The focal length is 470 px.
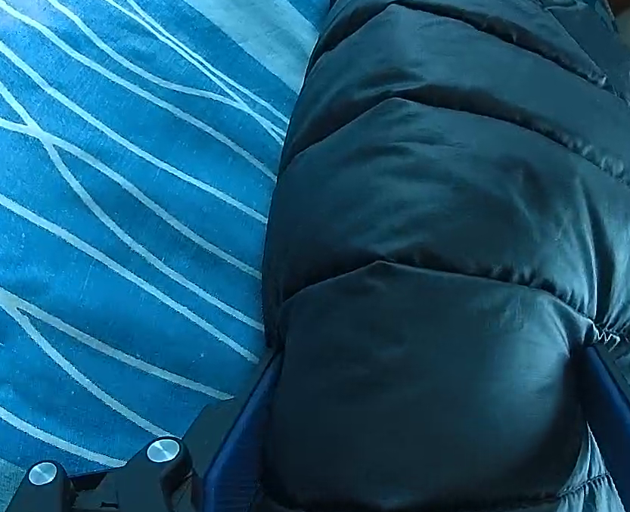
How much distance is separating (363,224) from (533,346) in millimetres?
48

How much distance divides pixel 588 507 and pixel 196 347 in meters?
0.10

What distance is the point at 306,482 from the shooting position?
9.4cm

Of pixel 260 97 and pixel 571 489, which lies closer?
pixel 571 489

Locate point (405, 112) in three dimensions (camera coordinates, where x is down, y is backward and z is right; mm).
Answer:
(-37, -114, 22)

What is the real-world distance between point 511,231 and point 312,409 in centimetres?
6.0

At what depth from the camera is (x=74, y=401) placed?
3.55 inches

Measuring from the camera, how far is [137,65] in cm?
12.2

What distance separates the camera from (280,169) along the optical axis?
143 millimetres

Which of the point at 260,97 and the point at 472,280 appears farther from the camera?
the point at 260,97

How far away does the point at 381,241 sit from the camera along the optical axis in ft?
0.34

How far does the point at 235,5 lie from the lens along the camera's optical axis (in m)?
0.15

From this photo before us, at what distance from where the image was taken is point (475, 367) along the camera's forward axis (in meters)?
0.09

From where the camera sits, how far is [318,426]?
9.7 cm

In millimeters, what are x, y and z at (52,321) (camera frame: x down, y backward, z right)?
(15, -92, -60)

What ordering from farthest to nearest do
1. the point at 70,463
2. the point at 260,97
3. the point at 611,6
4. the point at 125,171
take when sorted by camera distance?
the point at 611,6
the point at 260,97
the point at 125,171
the point at 70,463

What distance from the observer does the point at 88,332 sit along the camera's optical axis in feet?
0.32

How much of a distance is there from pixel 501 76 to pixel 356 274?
70 mm

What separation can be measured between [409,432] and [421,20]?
0.12 metres

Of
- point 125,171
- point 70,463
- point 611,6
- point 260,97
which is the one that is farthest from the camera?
point 611,6

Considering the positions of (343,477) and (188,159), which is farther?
(188,159)

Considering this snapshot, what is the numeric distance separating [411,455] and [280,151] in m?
0.10

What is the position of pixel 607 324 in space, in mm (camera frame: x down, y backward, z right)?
(20, -107, 78)
